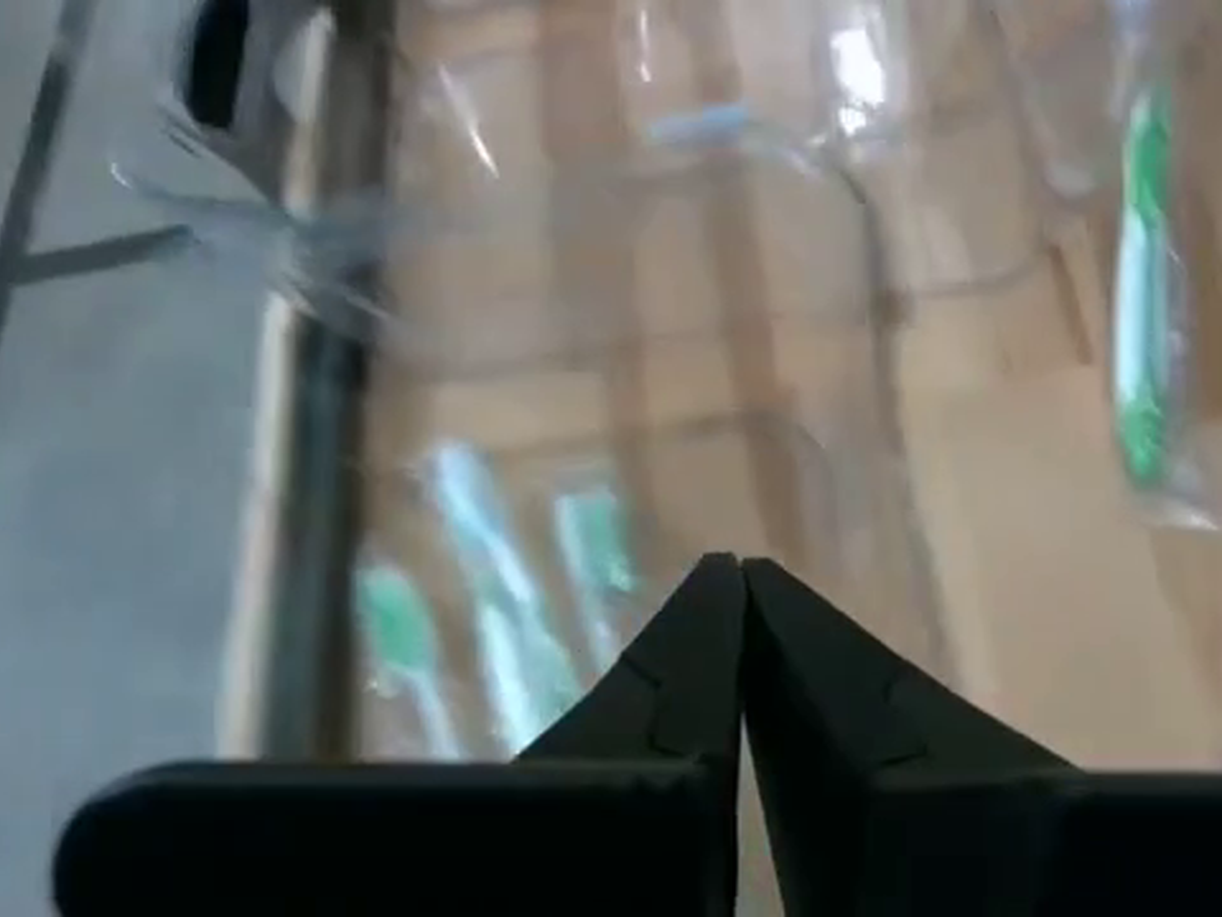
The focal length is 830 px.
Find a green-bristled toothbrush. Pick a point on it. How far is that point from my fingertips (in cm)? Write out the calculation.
Where the fingertips would meet: pixel (743, 609), depth ~ 11.0 cm
Green-bristled toothbrush: pixel (393, 610), depth ~ 23.7 cm
Ahead = object depth - fingertip depth = 23.7 - 11.0 = 12.7 cm
Right of the fingertips ~ -8.9 cm
Down from the fingertips ~ 2.3 cm
Straight-line distance = sqrt(ahead**2 + right**2 + down**2) = sqrt(12.7**2 + (-8.9)**2 + 2.3**2) = 15.7 cm
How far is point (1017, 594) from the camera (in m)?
0.22
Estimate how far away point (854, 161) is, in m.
0.28
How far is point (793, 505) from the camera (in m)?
0.24
